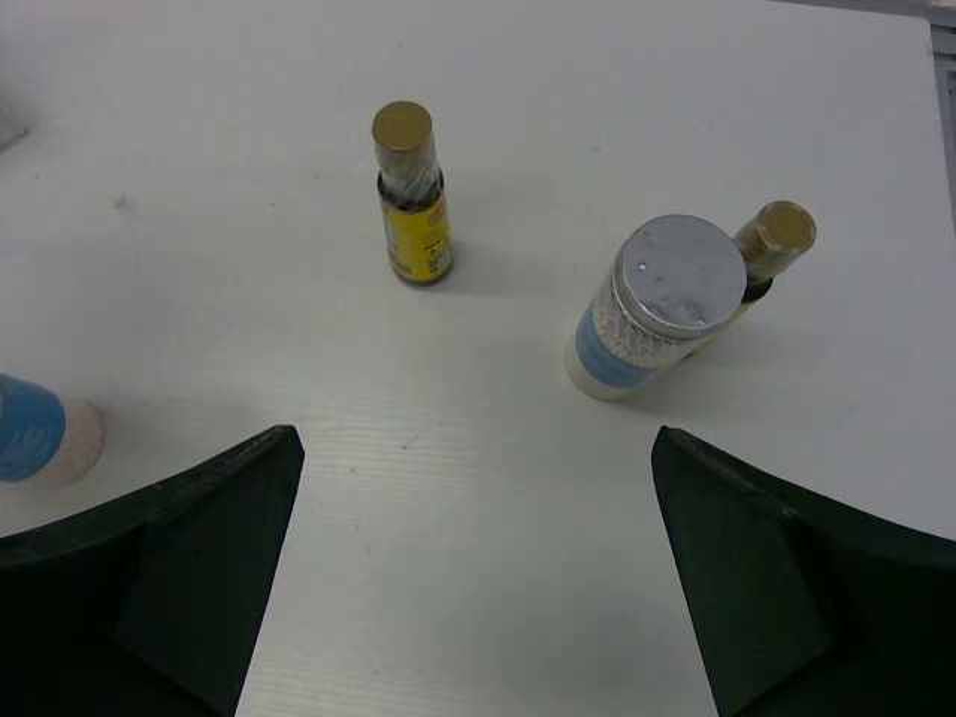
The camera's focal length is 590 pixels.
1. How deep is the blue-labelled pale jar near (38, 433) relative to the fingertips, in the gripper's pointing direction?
The blue-labelled pale jar near (38, 433) lies ahead of the gripper tips, along the gripper axis, by 3.7 inches.
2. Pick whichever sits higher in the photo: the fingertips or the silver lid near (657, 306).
The silver lid near (657, 306) is higher in the photo.
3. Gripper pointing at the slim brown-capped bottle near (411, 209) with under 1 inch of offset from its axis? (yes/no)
no
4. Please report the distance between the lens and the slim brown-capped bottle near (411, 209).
The z-distance from the camera to the slim brown-capped bottle near (411, 209) is 12.4 inches.
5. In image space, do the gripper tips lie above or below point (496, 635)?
The gripper tips appear above point (496, 635) in the shot.
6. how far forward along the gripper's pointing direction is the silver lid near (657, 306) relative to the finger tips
The approach depth from the fingertips to the silver lid near (657, 306) is about 4.1 inches.
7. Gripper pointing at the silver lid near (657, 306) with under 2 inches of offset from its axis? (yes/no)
no
